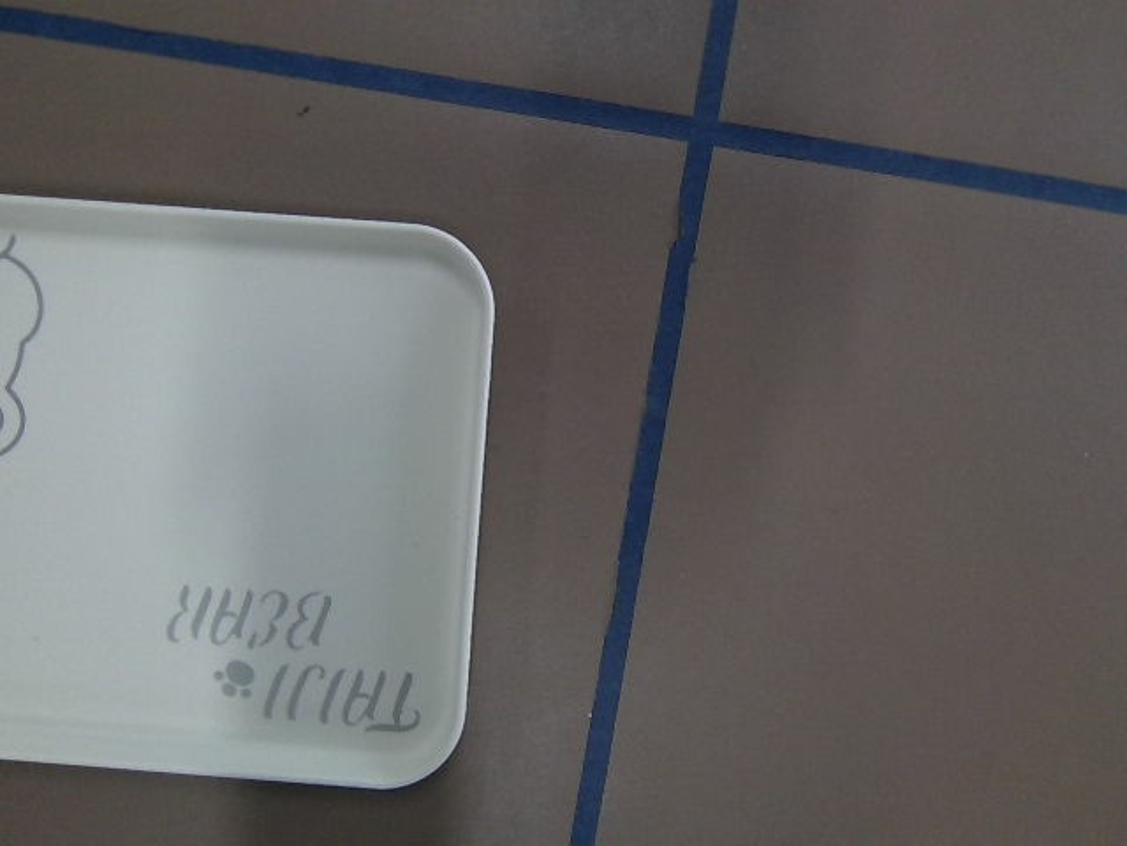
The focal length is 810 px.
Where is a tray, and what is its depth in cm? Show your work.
Location: (243, 395)
Edge pixels: (210, 774), (250, 213)
Size in pixels = sqrt((250 - 210)**2 + (774 - 213)**2) = 562 px
Physical size ~ 22.7 cm
Distance = focal length * physical size / size in pixels = 810 * 22.7 / 562 = 32.7 cm
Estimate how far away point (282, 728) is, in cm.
33.4
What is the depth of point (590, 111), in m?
0.328
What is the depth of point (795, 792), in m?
0.339
